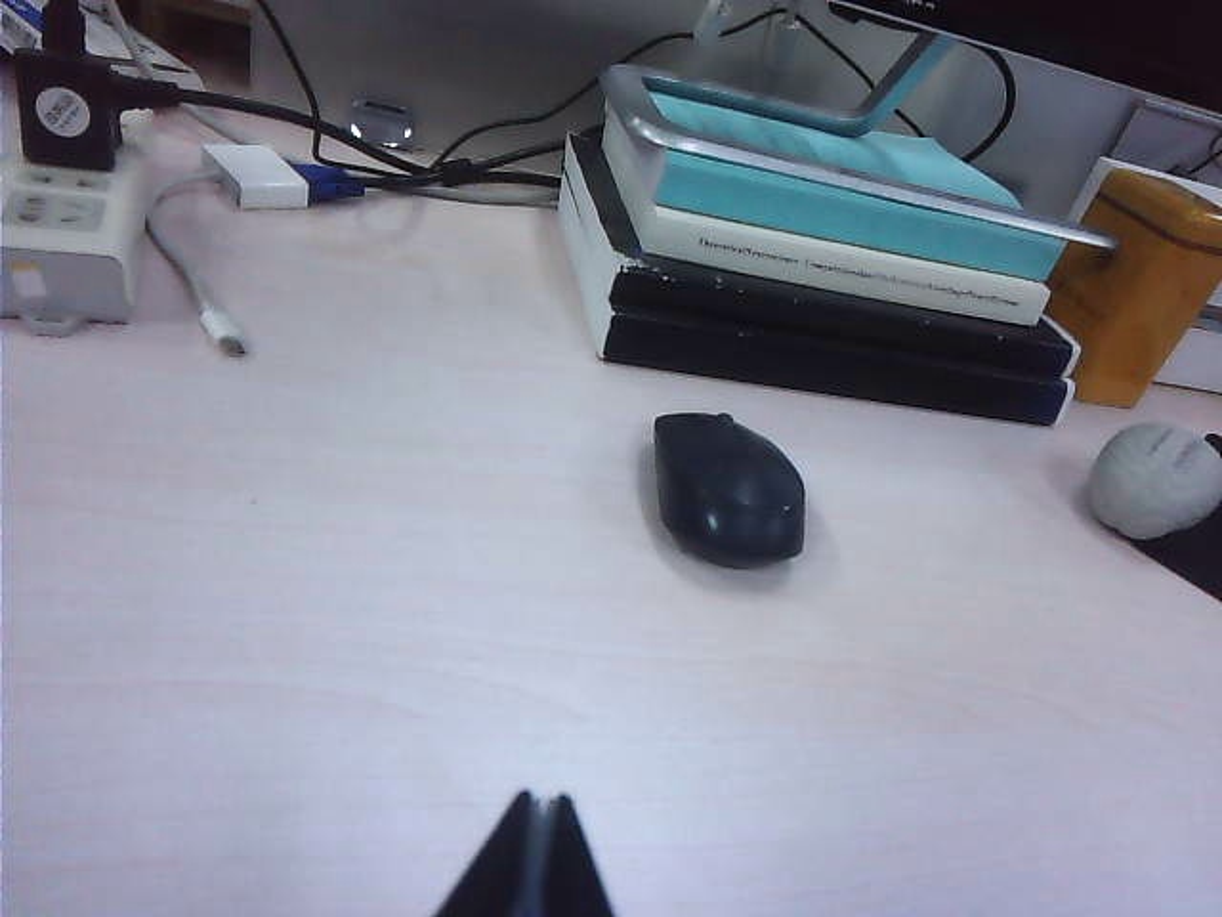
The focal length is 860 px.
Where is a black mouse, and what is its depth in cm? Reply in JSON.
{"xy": [726, 488], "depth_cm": 33.7}
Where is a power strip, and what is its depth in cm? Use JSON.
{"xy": [67, 230], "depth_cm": 35.4}
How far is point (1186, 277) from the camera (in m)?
0.541
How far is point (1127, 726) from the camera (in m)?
0.334
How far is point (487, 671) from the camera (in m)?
0.275
